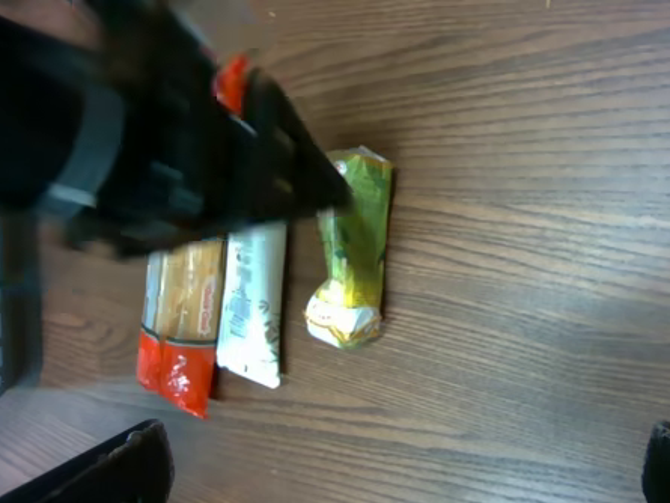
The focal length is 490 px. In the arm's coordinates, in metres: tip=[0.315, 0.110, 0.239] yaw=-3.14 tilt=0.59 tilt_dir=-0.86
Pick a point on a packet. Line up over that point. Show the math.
Packet: pixel (353, 249)
Where the gripper would land: (555, 325)
Gap right in the picture ≈ -0.129 m
Gap up in the picture ≈ 0.049 m
Picture right, in the arm's axes = (cos(yaw), sin(yaw)) = (cos(-3.14), sin(-3.14)) = (-1.000, -0.002)
Picture up, in the arm's axes = (-sin(yaw), cos(yaw)) = (0.002, -1.000)
Move = gap right × picture right + gap up × picture up = -0.129 × (-1.000, -0.002) + 0.049 × (0.002, -1.000) = (0.129, -0.049) m
New position = tip + move = (0.315, 0.110) + (0.129, -0.049) = (0.444, 0.061) m
Distance to move = √(0.129² + (-0.049)²) = 0.138 m
Lined up before moving (within 0.02 m)? 0.138 ≥ 0.02, so no
